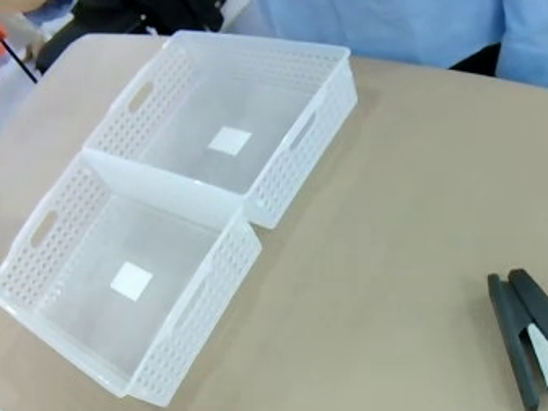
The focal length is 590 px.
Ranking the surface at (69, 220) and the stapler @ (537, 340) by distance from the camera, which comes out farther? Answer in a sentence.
Checking the surface at (69, 220) against the stapler @ (537, 340), the farther from the camera turns out to be the surface at (69, 220).

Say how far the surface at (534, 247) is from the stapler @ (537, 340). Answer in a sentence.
In the real scene, the surface at (534, 247) and the stapler @ (537, 340) are separated by 0.101 m, point to point.

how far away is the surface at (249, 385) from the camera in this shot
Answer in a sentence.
The camera sees the surface at (249, 385) at a depth of 0.531 m.

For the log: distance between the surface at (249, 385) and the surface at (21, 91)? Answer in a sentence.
The vector from the surface at (249, 385) to the surface at (21, 91) has a length of 2.886 m.

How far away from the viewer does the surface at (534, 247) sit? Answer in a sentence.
Judging by eye, the surface at (534, 247) is 0.491 m from the camera.

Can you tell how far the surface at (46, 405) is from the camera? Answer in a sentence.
Along the camera's viewing axis, the surface at (46, 405) is 0.622 m out.

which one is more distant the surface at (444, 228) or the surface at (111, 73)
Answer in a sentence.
When the surface at (444, 228) and the surface at (111, 73) are compared by camera distance, the farther is the surface at (111, 73).

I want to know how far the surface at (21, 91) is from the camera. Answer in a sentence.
Along the camera's viewing axis, the surface at (21, 91) is 2.962 m out.

